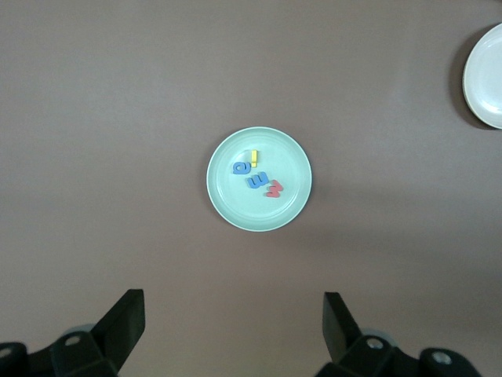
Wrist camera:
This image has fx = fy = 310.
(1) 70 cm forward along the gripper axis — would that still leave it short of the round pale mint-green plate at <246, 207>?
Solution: No.
